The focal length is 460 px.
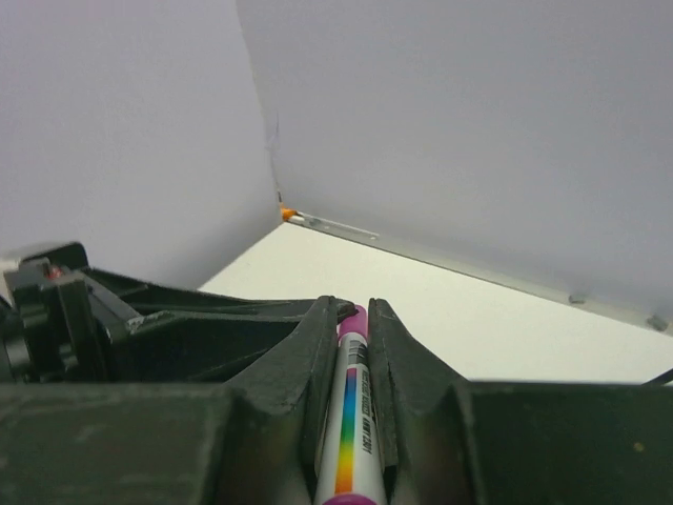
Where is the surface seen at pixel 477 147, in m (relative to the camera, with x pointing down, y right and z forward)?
(-0.139, 0.189, 0.596)

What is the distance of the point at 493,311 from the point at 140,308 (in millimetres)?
518

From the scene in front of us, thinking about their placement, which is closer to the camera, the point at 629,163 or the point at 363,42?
the point at 629,163

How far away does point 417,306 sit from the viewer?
62.9 centimetres

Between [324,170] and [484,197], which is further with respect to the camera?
[324,170]

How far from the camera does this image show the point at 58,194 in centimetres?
56.2

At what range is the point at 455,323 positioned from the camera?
592 mm

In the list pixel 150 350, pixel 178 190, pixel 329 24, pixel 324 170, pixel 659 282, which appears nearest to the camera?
pixel 150 350

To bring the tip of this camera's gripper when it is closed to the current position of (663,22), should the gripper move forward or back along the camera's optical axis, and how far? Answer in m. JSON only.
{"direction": "forward", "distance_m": 0.262}

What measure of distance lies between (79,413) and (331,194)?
785 mm

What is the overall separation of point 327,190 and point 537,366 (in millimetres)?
455

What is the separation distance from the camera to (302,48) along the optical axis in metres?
0.671

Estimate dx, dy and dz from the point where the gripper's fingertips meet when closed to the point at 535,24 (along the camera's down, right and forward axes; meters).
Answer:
(-0.263, 0.209, 0.326)

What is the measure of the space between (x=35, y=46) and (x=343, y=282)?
46.8cm

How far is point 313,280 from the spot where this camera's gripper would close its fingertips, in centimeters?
55.7

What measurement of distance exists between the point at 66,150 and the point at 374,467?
60.6 centimetres

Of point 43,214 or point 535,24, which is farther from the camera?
point 43,214

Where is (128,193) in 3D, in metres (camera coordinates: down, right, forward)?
(-0.081, -0.283, 0.637)

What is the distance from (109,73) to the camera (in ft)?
1.876

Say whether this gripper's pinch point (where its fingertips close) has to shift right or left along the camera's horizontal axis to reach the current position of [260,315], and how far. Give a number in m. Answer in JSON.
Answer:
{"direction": "left", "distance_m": 0.033}

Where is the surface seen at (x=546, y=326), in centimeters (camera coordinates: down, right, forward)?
(9.5, 26.9, 56.8)

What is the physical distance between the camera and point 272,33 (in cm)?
68.6

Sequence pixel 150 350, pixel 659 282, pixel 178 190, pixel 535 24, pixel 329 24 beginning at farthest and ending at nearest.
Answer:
pixel 178 190, pixel 329 24, pixel 659 282, pixel 535 24, pixel 150 350

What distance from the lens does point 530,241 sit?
63.0 cm

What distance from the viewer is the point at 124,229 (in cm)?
64.6

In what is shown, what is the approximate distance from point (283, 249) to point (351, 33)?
0.355m

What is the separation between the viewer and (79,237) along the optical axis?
0.597 meters
